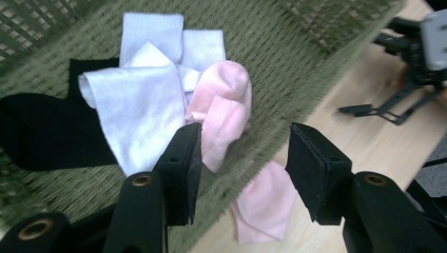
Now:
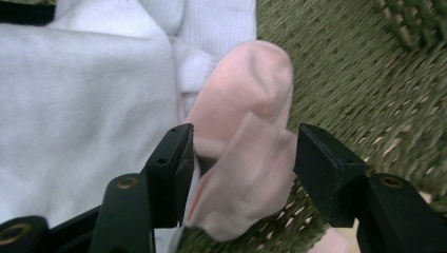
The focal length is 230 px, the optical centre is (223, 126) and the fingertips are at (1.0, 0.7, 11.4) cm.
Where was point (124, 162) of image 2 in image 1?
[159, 126]
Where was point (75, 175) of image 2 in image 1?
[138, 130]
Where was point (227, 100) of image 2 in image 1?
[209, 93]
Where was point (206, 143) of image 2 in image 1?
[199, 116]
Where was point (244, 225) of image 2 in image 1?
[221, 151]
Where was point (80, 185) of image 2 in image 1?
[140, 135]
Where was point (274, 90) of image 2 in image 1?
[235, 85]
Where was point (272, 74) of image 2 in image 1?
[234, 77]
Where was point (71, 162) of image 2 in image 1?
[136, 125]
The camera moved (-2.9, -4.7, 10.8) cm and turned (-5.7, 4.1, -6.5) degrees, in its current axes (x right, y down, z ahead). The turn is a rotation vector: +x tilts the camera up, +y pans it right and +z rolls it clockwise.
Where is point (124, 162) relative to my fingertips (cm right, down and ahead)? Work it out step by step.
In image 1: (159, 126)
Lens distortion: small
With the camera's turn undone = (159, 126) rotated by (5.7, -4.1, 6.5) degrees = (142, 94)
Parallax in y = 94 - 162 = -68 px
Pixels from centre = 94 - 126 = -32 px
Depth = (focal length * move down - pixels from centre * move ahead) / parallax = (230 * (-4.7) - (-32) * 10.8) / (-68) = (-1081 - (-345.6)) / (-68) = -735.4 / (-68) = 10.8 cm
Right of the camera = (x - centre x) * depth / focal length = (124 - 223) * 10.8 / 230 = -4.6 cm
Down from the camera = (y - centre y) * depth / focal length = (162 - 126) * 10.8 / 230 = 1.7 cm
Offset = (right, down, depth) - fingertips = (-4.6, 1.7, 10.8) - (1.0, 0.7, 11.4) = (-5.6, 1.0, -0.6) cm
Would the fingertips close on that exact spot? no
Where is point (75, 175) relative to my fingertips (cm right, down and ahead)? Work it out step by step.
In image 1: (138, 130)
Lens distortion: small
With the camera's turn undone = (138, 130) rotated by (5.7, -4.1, 6.5) degrees = (120, 96)
Parallax in y = 96 - 175 = -79 px
Pixels from centre = 96 - 126 = -30 px
Depth = (focal length * move down - pixels from centre * move ahead) / parallax = (230 * (-4.7) - (-30) * 10.8) / (-79) = (-1081 - (-324)) / (-79) = -757 / (-79) = 9.6 cm
Right of the camera ~ -6.3 cm
Down from the camera ~ 2.1 cm
Offset = (right, down, depth) - fingertips = (-6.3, 2.1, 9.6) - (1.0, 0.7, 11.4) = (-7.3, 1.4, -1.8) cm
Would the fingertips close on that exact spot? no
